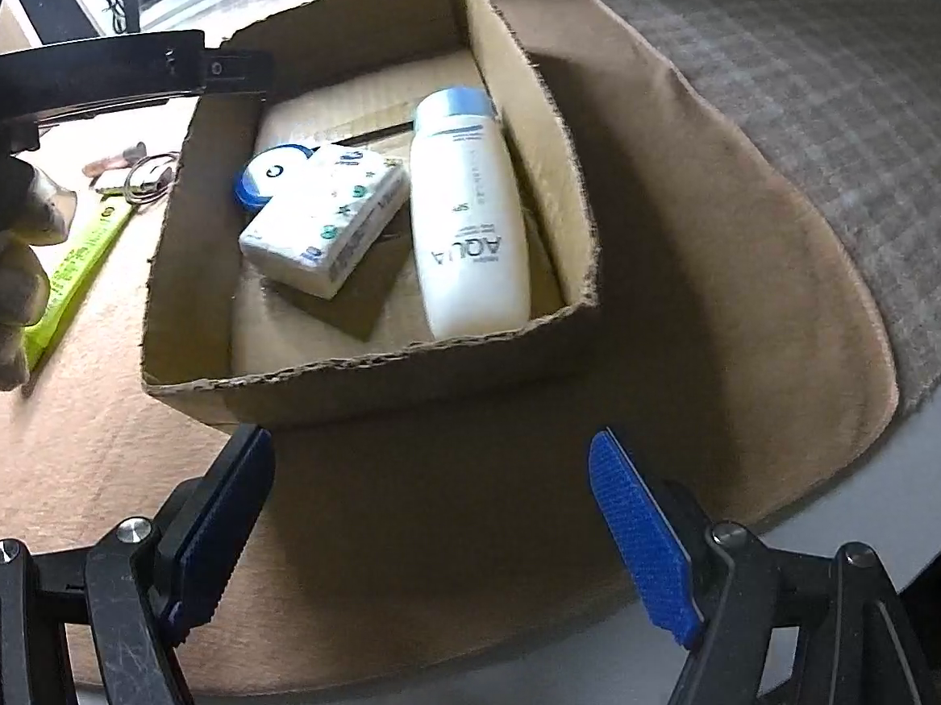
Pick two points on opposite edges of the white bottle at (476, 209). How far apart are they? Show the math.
Actual size: about 4.6 cm
Endpoints: (411, 218), (519, 204)
Apparent size = sqrt((519 - 411)^2 + (218 - 204)^2) = 109 px
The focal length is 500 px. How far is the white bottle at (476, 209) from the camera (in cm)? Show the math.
Distance = focal length * actual size / apparent size = 500 * 4.6 / 109 = 21.1 cm
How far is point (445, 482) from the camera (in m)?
0.18
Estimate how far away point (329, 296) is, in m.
0.22
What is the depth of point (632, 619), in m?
0.14
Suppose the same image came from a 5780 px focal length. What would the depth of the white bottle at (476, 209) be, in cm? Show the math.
Distance = focal length * actual size / apparent size = 5780 * 4.6 / 109 = 243.9 cm
